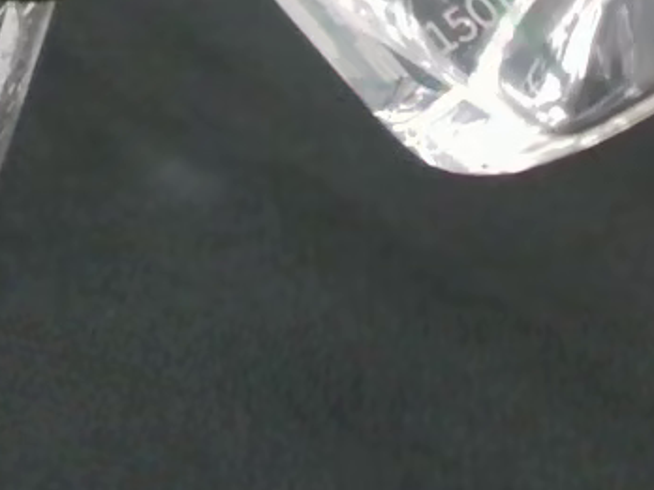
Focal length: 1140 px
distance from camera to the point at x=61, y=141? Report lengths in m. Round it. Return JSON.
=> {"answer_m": 0.25}
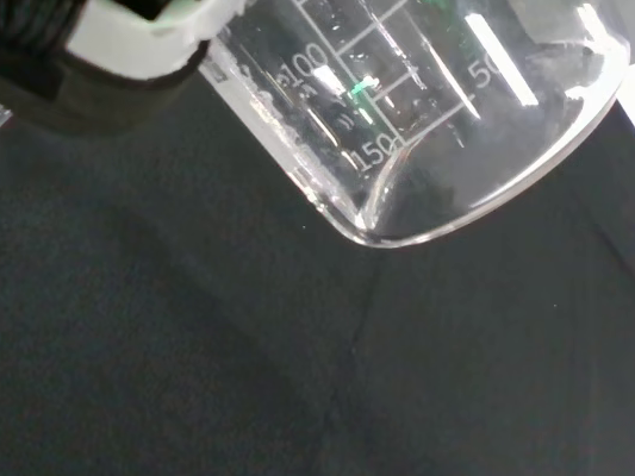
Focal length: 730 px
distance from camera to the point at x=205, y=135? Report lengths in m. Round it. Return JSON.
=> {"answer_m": 0.31}
